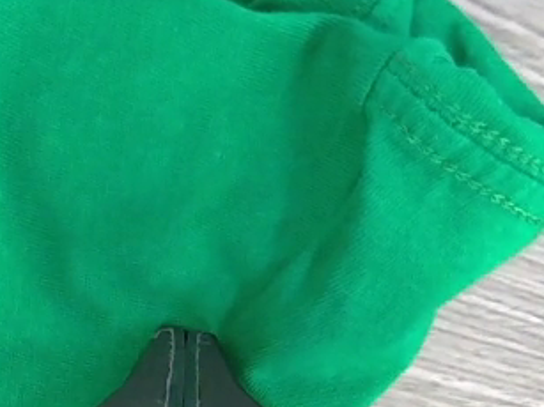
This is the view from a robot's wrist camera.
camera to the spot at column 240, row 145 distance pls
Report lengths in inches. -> 5.5 in or so.
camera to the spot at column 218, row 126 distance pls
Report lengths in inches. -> 5.4 in or so.
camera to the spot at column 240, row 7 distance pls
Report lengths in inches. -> 5.3 in or so.
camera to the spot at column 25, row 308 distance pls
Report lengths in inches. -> 5.3 in or so.
